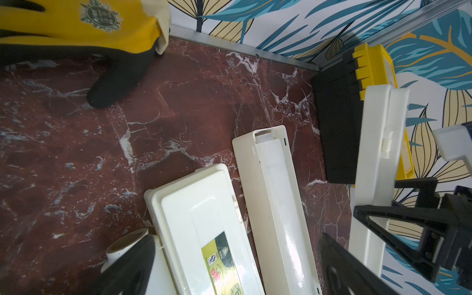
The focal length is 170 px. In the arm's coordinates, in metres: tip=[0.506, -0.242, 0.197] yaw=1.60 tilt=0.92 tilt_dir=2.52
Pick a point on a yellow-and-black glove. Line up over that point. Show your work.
Yellow-and-black glove: pixel (76, 30)
Going straight down, the gripper lands at: (182, 219)
Error right in the picture ≈ -0.107 m
Error up in the picture ≈ 0.186 m
Picture right, in the arm's axes = (cos(yaw), sin(yaw)) = (cos(1.60), sin(1.60)) = (-0.029, 1.000)
Picture up, in the arm's axes = (-sin(yaw), cos(yaw)) = (-1.000, -0.029)
Move = error right × picture right + error up × picture up = -0.107 × (-0.029, 1.000) + 0.186 × (-1.000, -0.029) = (-0.183, -0.112) m
New position = tip + move = (0.506, -0.242) + (-0.183, -0.112) = (0.323, -0.354) m
Length of the move = √((-0.183)² + (-0.112)²) = 0.215 m
Lined up to begin with (within 0.02 m)? 0.215 ≥ 0.02, so no
